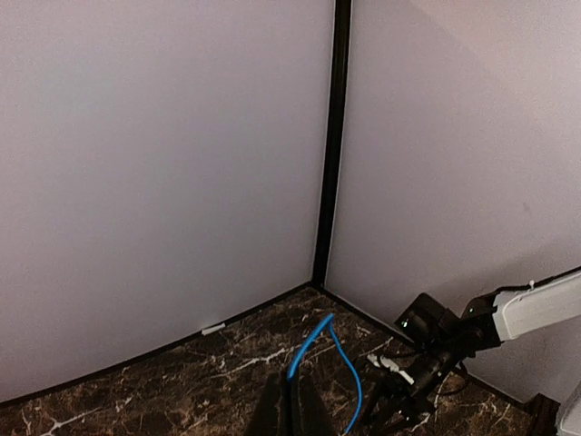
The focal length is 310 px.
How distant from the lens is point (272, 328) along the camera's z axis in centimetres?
73.2

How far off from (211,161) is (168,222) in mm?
149

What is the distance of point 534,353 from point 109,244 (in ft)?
2.993

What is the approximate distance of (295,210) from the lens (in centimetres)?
81.7

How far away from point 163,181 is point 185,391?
414 mm

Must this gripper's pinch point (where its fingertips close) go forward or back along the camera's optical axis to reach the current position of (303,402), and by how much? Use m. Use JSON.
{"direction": "back", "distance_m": 0.020}

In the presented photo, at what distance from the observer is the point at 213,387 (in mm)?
553

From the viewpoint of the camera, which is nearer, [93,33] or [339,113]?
[93,33]

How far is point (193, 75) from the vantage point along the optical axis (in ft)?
1.692

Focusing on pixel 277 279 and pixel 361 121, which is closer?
pixel 361 121

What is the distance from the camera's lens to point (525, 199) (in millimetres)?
477

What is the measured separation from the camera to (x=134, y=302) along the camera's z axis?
58.2cm

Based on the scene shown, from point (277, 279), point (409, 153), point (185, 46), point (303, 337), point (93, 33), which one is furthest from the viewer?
point (277, 279)

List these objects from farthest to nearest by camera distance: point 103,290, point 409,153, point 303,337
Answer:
point 303,337, point 409,153, point 103,290

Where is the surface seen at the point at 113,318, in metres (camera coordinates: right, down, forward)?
(-0.348, 0.204, 0.556)

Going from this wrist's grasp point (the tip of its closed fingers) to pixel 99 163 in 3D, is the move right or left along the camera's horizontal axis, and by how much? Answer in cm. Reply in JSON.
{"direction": "left", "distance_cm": 31.2}

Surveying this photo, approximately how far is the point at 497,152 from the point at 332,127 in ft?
1.379

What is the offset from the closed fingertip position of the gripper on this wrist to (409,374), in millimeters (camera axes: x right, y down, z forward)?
(185, 175, 303)

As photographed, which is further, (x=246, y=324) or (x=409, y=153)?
(x=246, y=324)

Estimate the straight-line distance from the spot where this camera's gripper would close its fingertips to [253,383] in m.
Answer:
0.555

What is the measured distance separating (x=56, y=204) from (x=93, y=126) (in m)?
0.144

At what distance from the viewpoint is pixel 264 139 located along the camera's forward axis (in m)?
0.674

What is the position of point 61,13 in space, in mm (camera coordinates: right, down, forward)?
(-339, -315, 318)

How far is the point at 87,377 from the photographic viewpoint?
520 millimetres

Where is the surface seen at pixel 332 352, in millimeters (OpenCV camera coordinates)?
(113, 303, 659)

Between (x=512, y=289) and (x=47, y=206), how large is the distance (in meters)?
0.730

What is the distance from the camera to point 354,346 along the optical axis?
67.9 centimetres
